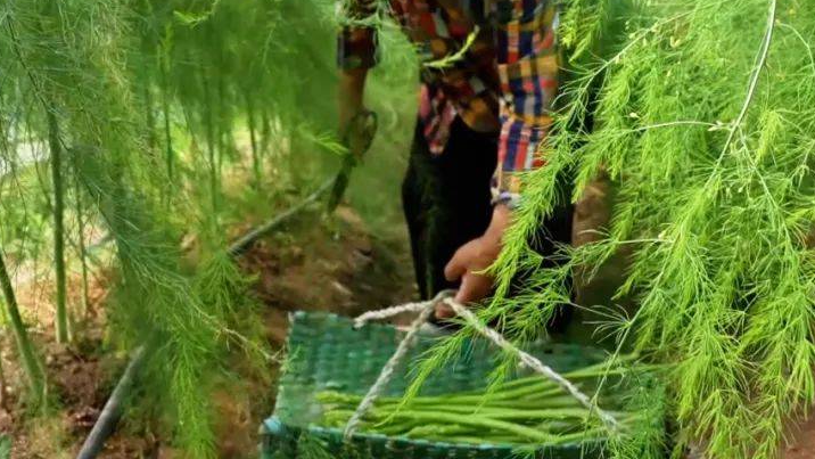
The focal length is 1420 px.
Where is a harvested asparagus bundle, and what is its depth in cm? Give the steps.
Position in the image: (494, 410)
Opposite edges: (322, 419), (634, 412)
Span in the image = sqrt((634 - 322)^2 + (419 - 412)^2) = 312 px
True span: about 44.9 cm
Distance from the camera = focal length * true span / span in the image = 1420 * 44.9 / 312 = 204.4 cm
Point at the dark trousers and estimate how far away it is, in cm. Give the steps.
Position in the image: (462, 206)
Opposite edges: (410, 156), (565, 314)
Span in the image = sqrt((565 - 410)^2 + (314 - 156)^2) = 221 px
True span: about 42.0 cm
Distance from the camera = focal length * true span / span in the image = 1420 * 42.0 / 221 = 269.9 cm
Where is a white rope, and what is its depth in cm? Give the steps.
Position in the image: (475, 325)
Opposite edges: (354, 325), (615, 418)
Span in the image = sqrt((615 - 354)^2 + (418 - 325)^2) = 277 px
True span: about 37.3 cm
Distance from the camera = focal length * true span / span in the image = 1420 * 37.3 / 277 = 191.2 cm
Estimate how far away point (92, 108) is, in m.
1.81
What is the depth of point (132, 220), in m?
1.92
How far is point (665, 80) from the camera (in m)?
1.86
